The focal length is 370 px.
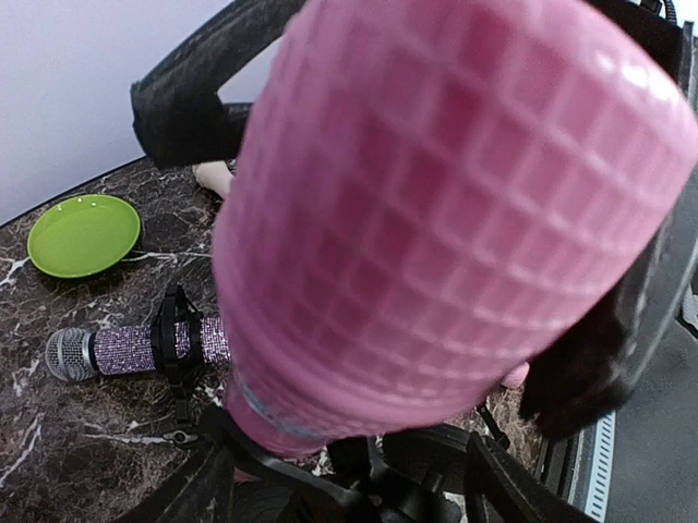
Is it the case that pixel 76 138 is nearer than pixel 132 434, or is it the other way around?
pixel 132 434

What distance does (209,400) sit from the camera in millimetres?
312

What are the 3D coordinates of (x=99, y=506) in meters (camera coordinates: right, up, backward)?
(-0.192, -0.194, -0.211)

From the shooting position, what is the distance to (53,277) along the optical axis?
13.52 inches

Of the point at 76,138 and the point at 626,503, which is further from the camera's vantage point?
the point at 76,138

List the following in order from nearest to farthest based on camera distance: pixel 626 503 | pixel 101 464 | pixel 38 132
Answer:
pixel 101 464 < pixel 626 503 < pixel 38 132

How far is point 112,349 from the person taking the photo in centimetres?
26.4

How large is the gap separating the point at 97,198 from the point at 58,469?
343 mm

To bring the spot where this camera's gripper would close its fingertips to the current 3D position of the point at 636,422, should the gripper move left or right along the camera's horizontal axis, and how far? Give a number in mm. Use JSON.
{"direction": "right", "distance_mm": 450}

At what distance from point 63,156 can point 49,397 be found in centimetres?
35.8

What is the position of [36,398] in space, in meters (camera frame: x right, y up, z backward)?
(-0.280, -0.124, -0.250)

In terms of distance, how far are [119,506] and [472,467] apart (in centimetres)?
28.7

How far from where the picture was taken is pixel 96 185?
466mm

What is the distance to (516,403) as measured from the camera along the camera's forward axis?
0.395 metres

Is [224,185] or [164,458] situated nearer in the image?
[164,458]

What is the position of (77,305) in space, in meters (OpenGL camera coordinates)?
(-0.280, -0.045, -0.331)

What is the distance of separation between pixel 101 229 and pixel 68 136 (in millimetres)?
170

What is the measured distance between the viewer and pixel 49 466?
0.705 ft

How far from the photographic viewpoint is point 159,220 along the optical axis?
0.455 m

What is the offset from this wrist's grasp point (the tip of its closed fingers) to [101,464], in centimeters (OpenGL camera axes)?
(-20.1, -11.4, -14.4)

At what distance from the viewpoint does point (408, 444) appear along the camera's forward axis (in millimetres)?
256

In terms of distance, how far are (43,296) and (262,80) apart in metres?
0.610

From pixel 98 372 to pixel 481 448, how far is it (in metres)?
0.312

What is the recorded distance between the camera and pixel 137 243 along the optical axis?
0.417 metres

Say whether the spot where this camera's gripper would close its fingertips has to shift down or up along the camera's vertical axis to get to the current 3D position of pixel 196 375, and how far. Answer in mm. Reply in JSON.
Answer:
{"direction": "down", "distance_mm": 50}

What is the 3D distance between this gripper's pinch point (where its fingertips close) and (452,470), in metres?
0.202

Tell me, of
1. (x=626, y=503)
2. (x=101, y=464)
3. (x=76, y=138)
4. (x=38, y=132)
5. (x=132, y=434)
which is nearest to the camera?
(x=101, y=464)
